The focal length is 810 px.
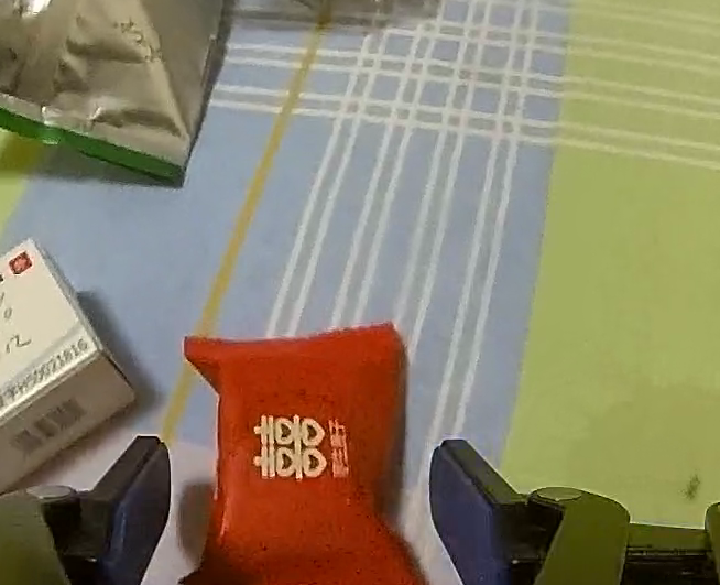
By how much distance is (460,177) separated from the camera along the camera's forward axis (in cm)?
21.2

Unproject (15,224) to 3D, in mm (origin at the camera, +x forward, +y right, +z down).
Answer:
(221, -98, -19)

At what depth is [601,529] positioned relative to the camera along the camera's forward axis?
93 millimetres

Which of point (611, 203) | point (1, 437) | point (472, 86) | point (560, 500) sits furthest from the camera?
point (472, 86)

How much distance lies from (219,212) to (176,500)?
7.8 centimetres

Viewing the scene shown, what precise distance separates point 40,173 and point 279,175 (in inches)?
2.87

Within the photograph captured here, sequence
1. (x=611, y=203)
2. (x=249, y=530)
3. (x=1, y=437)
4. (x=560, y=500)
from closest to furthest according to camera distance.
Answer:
(x=560, y=500) → (x=249, y=530) → (x=1, y=437) → (x=611, y=203)

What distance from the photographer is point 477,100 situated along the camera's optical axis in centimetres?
22.3

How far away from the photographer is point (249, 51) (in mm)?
242

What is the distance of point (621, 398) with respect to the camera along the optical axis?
7.05 inches

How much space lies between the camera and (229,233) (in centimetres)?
21.2

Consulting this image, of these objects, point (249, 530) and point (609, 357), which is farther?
point (609, 357)

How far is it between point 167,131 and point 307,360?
97 millimetres

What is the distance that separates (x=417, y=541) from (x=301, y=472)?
0.038m

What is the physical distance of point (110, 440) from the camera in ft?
0.606

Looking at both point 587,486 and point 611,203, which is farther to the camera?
point 611,203

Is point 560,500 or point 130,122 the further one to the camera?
point 130,122

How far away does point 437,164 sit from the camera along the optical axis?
8.44 inches

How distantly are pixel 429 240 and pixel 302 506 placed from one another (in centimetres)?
8.4

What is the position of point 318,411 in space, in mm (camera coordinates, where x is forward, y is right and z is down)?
(150, -7, 22)

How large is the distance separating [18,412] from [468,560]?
10.1 centimetres

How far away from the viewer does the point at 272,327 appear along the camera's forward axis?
19.7 centimetres

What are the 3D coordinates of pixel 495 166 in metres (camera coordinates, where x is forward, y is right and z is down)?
(0.212, 0.036, -0.033)
